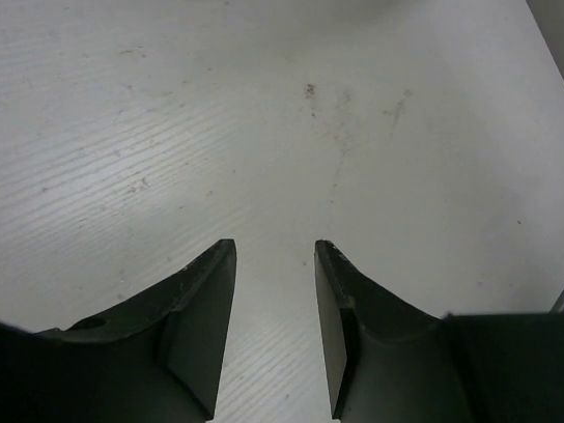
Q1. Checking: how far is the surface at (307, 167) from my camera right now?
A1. Roughly 257 mm

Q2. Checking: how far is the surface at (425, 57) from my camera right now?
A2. Roughly 343 mm

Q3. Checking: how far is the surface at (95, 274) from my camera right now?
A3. Roughly 184 mm

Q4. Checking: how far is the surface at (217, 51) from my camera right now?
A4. Roughly 239 mm

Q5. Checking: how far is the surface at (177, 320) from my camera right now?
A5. Roughly 79 mm

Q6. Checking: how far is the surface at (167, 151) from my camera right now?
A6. Roughly 212 mm

